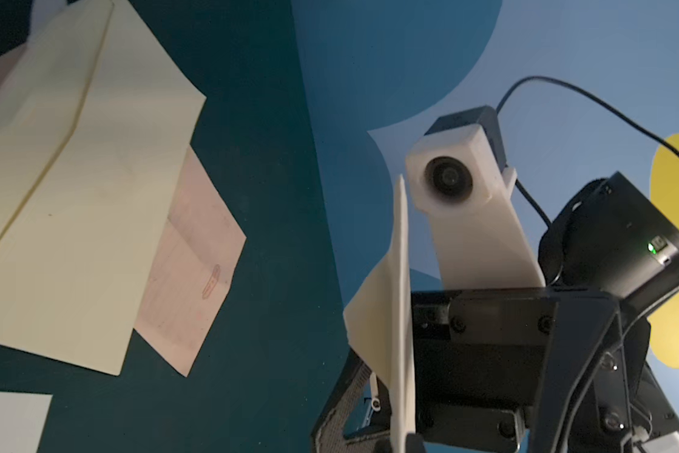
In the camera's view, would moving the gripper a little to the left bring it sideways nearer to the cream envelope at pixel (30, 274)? yes
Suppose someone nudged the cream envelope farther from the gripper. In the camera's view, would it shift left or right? left
